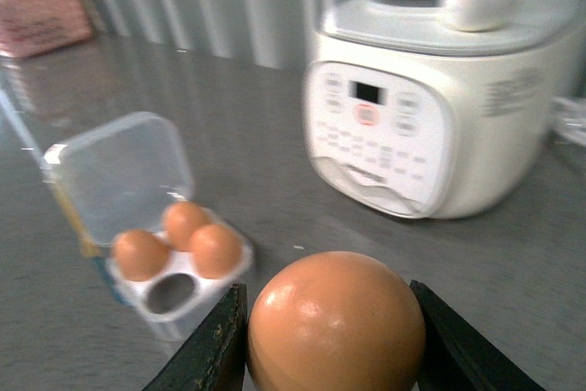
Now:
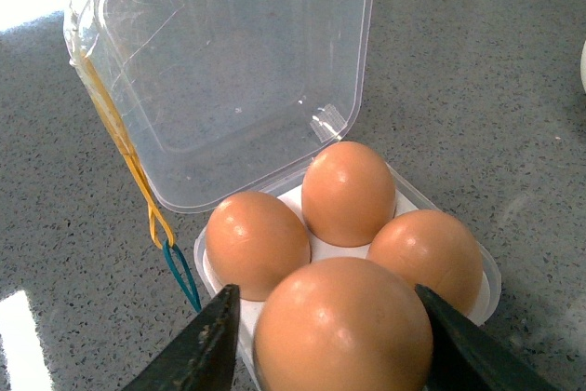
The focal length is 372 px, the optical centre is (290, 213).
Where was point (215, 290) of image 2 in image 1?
[122, 279]
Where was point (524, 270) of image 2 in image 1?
[287, 255]
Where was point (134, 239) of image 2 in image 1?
[76, 275]
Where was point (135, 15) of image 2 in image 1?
[78, 161]
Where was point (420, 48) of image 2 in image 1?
[255, 147]
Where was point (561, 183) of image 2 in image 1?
[313, 212]
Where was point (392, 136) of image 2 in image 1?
[232, 200]
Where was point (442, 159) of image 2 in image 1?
[256, 209]
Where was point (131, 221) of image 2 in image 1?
[74, 266]
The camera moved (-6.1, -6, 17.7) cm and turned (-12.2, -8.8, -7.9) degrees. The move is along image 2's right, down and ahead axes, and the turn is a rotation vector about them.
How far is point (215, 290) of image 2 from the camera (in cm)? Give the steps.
Same point in image 1: (122, 279)
Lens distortion: small
Without the rotation = (122, 279) rotated by (12.2, 8.8, 7.9) degrees = (186, 179)
Disparity in y = 179 − 290 = -111 px
Pixels from centre = 179 − 213 = -34 px
Depth = (focal length × move down − pixels from centre × move ahead) ÷ disparity = (372 × (-6) − (-34) × 17.7) ÷ (-111) = (-2232 − (-601.8)) ÷ (-111) = -1630.2 ÷ (-111) = 14.7 cm
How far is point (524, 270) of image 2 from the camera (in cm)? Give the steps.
Same point in image 1: (287, 255)
Lens distortion: small
Without the rotation = (287, 255) rotated by (12.2, 8.8, 7.9) degrees = (344, 179)
Disparity in x = 344 − 524 = -180 px
Pixels from centre = 344 − 290 = 54 px
Depth = (focal length × move right − pixels from centre × move ahead) ÷ disparity = (372 × (-6.1) − 54 × 17.7) ÷ (-180) = (-2269.2 − 955.8) ÷ (-180) = -3225 ÷ (-180) = 17.9 cm
